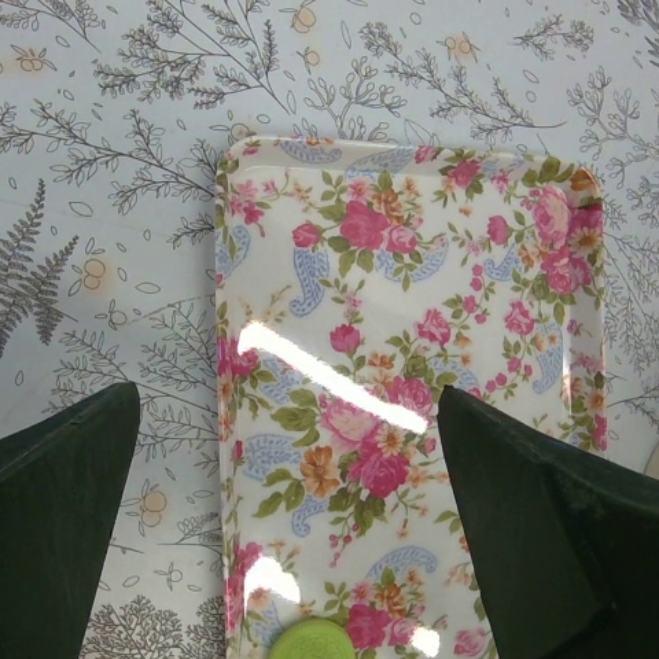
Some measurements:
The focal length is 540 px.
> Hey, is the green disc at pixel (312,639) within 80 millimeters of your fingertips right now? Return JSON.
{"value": false}
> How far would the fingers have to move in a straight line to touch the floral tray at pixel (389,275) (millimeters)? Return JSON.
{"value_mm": 143}
